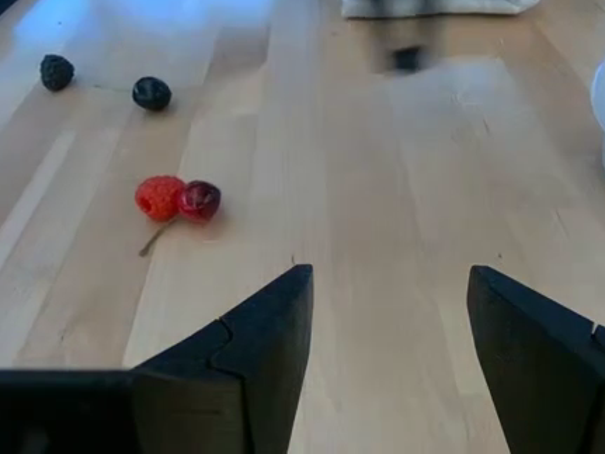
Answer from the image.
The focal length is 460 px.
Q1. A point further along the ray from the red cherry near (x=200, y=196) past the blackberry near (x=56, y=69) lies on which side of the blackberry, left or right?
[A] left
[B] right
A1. [A]

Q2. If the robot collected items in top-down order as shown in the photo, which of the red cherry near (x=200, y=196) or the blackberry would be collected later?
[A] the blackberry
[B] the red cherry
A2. [B]

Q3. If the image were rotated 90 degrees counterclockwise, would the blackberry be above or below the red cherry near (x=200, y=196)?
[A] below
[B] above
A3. [A]

